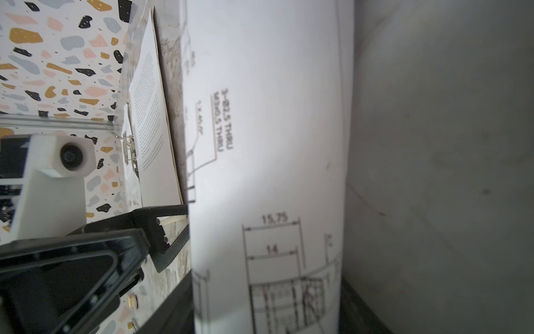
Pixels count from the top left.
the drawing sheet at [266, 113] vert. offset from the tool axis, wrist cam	8 cm up
